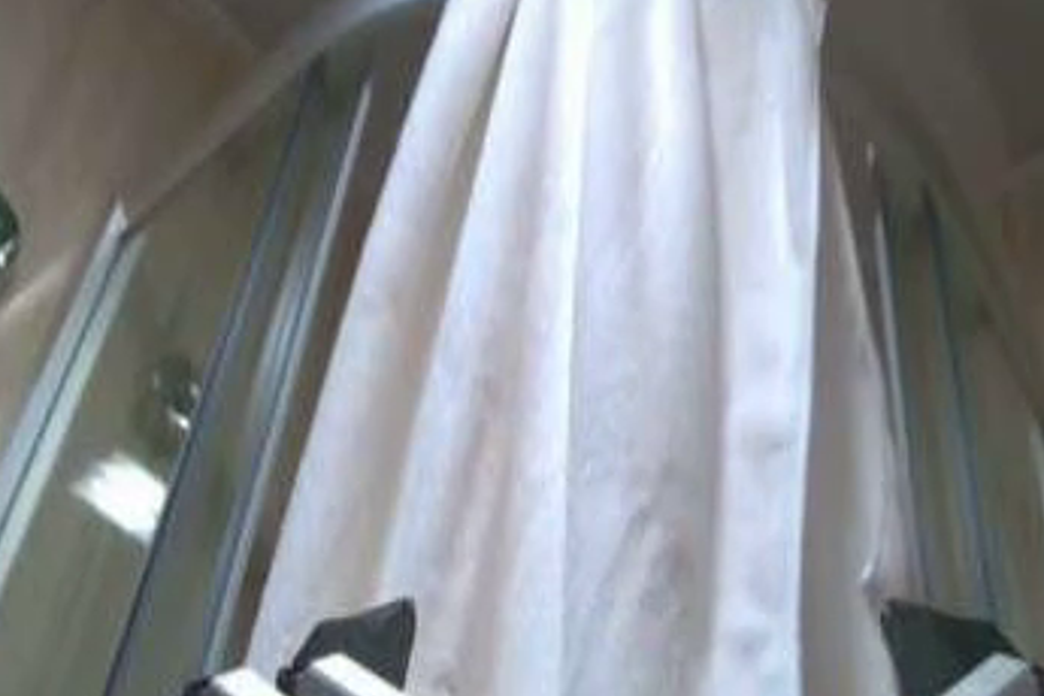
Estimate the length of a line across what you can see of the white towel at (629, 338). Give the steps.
Actual size: about 37.6 cm
Edges: (359, 269), (884, 404)
Size in the image = sqrt((884 - 359)^2 + (404 - 269)^2) = 542 px
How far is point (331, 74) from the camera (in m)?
1.030
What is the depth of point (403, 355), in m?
0.613
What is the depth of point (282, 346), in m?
0.821
